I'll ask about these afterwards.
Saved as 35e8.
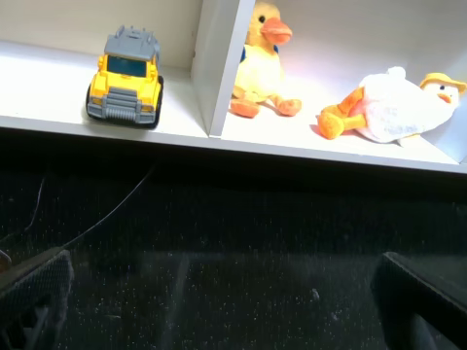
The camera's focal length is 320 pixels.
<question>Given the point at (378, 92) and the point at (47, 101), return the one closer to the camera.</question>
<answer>the point at (47, 101)</answer>
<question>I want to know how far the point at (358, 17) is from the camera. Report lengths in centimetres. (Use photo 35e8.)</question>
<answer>42.1 centimetres</answer>
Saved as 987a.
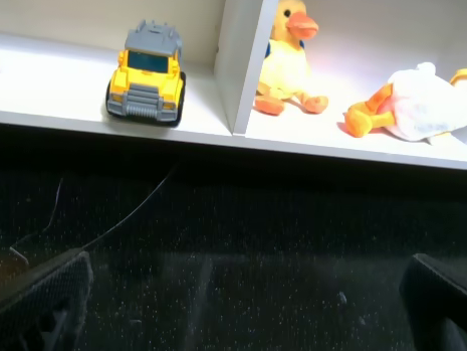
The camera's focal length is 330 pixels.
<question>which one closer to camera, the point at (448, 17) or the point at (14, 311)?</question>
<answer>the point at (14, 311)</answer>
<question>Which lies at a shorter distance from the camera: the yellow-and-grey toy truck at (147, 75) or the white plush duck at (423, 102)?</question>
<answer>the yellow-and-grey toy truck</answer>
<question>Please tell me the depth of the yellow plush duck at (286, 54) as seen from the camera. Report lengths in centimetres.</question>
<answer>35.7 centimetres</answer>
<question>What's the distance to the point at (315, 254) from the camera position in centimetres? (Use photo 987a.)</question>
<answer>32.6 centimetres</answer>
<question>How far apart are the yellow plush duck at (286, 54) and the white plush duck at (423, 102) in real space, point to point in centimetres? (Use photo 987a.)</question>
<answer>15.2 centimetres</answer>
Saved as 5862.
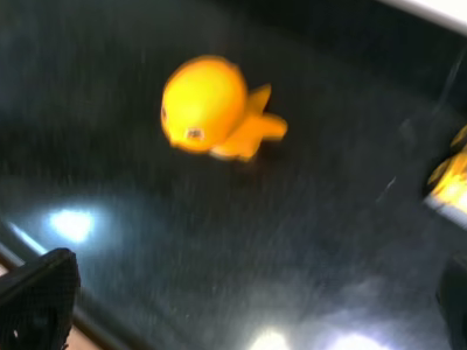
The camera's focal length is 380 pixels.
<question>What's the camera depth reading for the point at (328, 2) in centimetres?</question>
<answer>39.6 centimetres</answer>
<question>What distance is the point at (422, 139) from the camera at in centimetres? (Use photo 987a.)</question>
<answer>38.3 centimetres</answer>
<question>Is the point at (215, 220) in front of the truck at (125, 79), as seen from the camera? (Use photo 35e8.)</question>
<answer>no</answer>
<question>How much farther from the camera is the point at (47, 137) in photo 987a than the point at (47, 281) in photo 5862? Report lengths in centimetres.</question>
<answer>29.6 centimetres</answer>
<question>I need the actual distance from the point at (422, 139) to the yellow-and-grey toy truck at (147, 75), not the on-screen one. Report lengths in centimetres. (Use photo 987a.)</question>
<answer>31.8 centimetres</answer>
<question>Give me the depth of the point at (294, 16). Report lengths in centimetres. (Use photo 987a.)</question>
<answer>34.5 centimetres</answer>
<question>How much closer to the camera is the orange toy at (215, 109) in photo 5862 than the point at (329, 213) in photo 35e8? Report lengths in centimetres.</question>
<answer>14.2 centimetres</answer>
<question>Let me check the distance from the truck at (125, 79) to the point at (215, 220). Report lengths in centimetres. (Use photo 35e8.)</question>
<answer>17.0 centimetres</answer>
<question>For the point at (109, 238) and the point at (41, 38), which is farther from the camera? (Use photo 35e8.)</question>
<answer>the point at (41, 38)</answer>
